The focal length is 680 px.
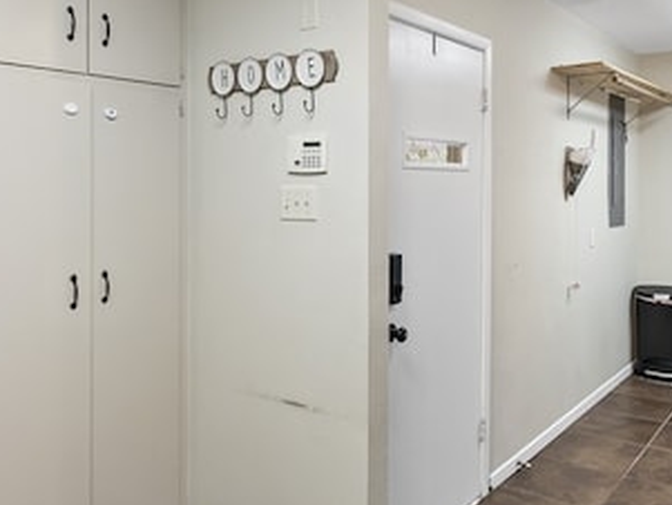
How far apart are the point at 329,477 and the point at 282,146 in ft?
3.78

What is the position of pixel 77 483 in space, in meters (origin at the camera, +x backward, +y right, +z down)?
(-2.48, -0.88, 0.78)

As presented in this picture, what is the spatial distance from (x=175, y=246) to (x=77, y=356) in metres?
0.54

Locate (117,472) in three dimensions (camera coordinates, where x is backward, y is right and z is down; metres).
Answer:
(-2.61, -0.79, 0.79)

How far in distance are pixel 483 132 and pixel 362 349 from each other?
1.31 metres

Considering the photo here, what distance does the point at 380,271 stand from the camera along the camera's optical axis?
7.48ft

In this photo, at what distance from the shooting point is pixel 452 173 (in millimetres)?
2878

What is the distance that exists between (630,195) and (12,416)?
446 cm

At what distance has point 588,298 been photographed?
171 inches

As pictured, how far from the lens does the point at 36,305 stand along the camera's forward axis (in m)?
2.31

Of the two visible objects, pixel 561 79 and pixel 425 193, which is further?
pixel 561 79

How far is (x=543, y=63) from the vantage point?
3.60 metres

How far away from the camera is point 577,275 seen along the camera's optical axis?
4153 mm

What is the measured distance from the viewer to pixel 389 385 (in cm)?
263

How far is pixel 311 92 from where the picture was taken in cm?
232

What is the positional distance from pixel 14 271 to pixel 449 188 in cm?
167

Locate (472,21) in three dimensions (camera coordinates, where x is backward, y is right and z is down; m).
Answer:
(-2.94, 0.61, -1.04)

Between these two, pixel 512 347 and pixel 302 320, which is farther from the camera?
pixel 512 347

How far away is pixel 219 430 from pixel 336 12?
1.63 meters

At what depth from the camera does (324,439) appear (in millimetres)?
2412
